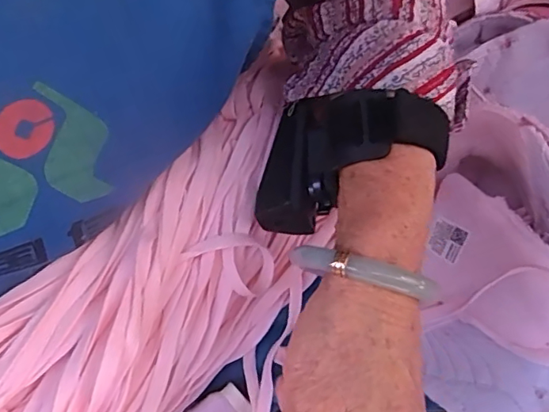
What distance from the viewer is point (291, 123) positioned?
0.931ft

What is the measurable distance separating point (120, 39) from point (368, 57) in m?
0.11

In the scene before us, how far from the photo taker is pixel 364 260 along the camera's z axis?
21.1 cm

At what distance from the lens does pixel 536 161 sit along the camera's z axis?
0.27 metres

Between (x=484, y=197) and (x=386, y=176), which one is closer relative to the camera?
(x=386, y=176)

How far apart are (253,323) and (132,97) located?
5.75 inches

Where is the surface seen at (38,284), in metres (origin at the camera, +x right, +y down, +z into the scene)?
(-0.119, 0.040, 0.260)

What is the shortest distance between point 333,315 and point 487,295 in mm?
141

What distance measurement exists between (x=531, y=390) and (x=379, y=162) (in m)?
0.15

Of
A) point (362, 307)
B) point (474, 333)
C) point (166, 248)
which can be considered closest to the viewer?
point (362, 307)

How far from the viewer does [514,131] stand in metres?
0.28

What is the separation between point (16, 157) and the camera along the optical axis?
0.22 m

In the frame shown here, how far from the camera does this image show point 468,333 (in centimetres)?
31.5

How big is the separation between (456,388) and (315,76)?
0.19 metres

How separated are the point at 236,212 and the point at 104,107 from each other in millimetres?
88

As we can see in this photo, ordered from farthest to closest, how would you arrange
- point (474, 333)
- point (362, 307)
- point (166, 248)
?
point (474, 333)
point (166, 248)
point (362, 307)

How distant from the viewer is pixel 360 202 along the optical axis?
22.7 centimetres

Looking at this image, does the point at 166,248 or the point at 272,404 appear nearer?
the point at 166,248

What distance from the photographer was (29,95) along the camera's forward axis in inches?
8.17

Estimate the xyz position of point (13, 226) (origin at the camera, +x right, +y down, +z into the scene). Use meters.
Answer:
(-0.115, 0.009, 0.229)

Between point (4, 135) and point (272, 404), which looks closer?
point (4, 135)

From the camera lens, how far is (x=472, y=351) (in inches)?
12.07

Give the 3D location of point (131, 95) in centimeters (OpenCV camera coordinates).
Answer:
(-6.4, -4.9, 23.4)
